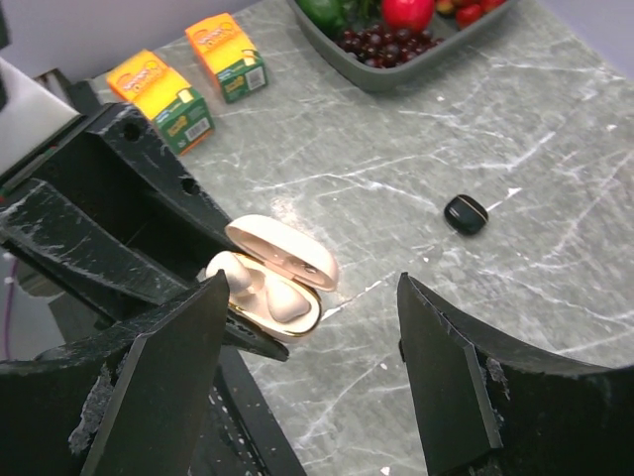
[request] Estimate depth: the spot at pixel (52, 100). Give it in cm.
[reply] 16 cm
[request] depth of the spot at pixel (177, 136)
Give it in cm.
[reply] 52 cm
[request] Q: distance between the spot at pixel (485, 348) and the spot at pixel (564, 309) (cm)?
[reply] 48 cm
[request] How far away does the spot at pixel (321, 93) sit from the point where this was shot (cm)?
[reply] 59 cm
